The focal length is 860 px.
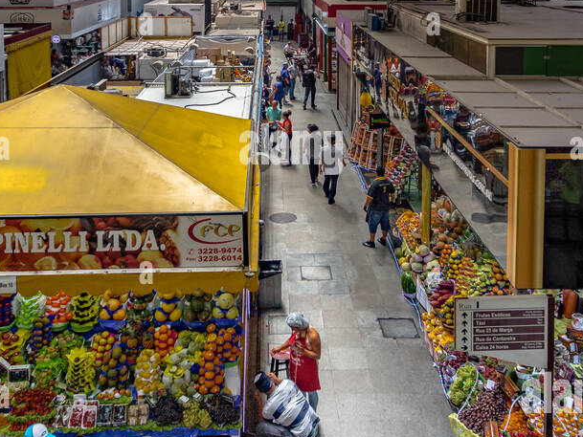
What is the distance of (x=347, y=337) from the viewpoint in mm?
9251

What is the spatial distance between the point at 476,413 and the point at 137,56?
965 centimetres

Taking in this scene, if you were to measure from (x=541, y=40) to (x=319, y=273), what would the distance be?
13.6ft

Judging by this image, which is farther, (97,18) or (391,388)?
(97,18)

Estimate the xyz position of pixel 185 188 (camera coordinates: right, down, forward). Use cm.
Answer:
(-74, -21, 602)

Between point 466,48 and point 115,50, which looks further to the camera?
point 115,50

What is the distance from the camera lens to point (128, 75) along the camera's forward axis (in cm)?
1403

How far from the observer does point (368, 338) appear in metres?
9.20

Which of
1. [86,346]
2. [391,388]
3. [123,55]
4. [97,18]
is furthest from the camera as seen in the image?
[97,18]

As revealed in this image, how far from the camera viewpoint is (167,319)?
6.59 m

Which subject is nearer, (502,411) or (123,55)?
(502,411)

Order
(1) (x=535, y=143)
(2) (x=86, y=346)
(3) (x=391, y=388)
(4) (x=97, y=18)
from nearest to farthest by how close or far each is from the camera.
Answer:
1. (1) (x=535, y=143)
2. (2) (x=86, y=346)
3. (3) (x=391, y=388)
4. (4) (x=97, y=18)

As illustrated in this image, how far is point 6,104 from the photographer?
748 centimetres

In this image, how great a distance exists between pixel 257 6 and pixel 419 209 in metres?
17.4

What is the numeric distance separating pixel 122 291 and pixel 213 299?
1.07 metres

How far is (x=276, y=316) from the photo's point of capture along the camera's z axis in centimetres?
986

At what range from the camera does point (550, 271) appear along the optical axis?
225 inches

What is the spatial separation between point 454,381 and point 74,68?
28.7 ft

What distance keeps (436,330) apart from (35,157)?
4274 millimetres

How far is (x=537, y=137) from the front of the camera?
5.82 meters

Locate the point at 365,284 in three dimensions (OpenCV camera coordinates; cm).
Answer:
(93, 83, 1096)

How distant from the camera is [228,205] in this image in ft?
19.3

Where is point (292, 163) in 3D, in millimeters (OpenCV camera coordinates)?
(19, -1142, 18037)
